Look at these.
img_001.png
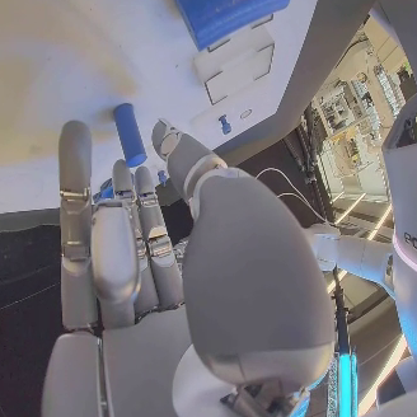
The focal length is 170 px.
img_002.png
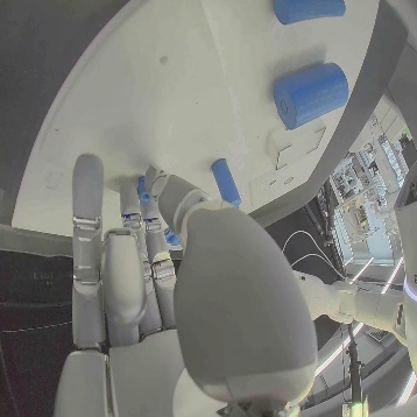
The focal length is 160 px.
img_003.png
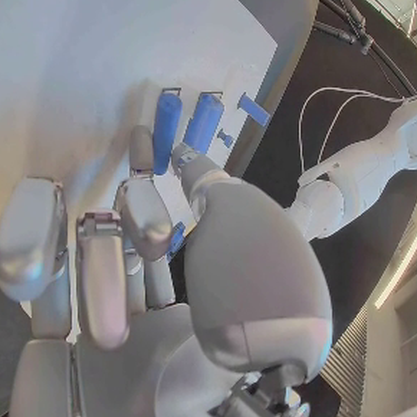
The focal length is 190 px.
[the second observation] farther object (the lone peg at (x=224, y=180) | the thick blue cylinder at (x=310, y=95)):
lone peg
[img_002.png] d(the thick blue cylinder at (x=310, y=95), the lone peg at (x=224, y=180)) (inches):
4
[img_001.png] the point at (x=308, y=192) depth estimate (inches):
29
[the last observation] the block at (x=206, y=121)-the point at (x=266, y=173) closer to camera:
block at (x=206, y=121)
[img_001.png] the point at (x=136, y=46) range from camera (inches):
3
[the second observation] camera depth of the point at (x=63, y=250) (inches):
7
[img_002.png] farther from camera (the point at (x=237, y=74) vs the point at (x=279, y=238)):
point at (x=279, y=238)
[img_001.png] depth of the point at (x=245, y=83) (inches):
6
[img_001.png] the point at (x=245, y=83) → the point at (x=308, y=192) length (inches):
29
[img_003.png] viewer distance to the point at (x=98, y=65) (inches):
3
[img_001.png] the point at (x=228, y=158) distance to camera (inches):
21
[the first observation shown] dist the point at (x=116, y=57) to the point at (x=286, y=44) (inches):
7
